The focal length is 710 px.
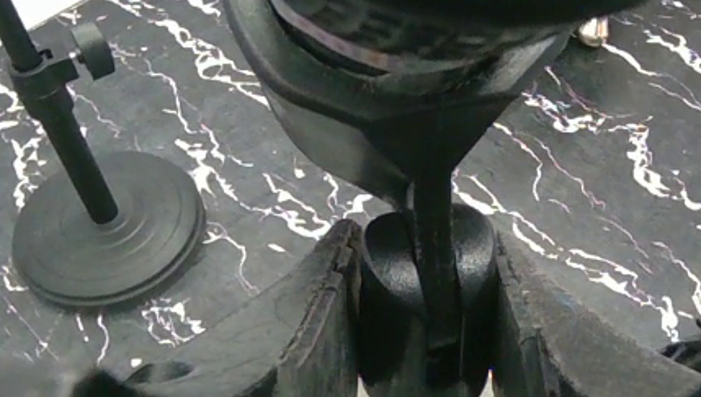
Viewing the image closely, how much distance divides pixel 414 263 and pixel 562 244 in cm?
36.3

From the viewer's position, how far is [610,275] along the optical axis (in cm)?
43.4

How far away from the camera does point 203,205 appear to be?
18.55 inches

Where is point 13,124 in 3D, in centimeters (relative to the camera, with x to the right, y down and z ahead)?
(-23.3, -5.2, 52.0)

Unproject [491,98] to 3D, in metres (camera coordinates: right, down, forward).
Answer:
(0.018, -0.013, 0.089)

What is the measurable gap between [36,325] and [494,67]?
40.3 centimetres

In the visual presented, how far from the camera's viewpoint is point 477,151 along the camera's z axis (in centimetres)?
49.4

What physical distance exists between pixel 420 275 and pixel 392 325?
1.1cm

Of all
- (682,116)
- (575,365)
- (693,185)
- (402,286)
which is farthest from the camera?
(682,116)

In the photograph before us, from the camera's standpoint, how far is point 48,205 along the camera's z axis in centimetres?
45.6

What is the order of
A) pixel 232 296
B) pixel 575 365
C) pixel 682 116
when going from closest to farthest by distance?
pixel 575 365
pixel 232 296
pixel 682 116

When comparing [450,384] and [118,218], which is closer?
[450,384]

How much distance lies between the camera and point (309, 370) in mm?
78

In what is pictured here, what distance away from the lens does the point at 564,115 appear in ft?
1.679

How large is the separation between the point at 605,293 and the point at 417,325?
0.352 m

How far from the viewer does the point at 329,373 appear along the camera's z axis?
0.286 ft

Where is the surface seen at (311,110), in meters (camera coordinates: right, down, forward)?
(-0.005, -0.011, 0.089)

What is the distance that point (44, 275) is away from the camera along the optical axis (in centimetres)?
43.0

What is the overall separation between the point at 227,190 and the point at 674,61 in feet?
1.196

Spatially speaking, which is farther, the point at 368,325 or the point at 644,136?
the point at 644,136

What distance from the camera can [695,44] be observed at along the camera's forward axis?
554 millimetres

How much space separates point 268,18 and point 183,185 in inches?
15.44
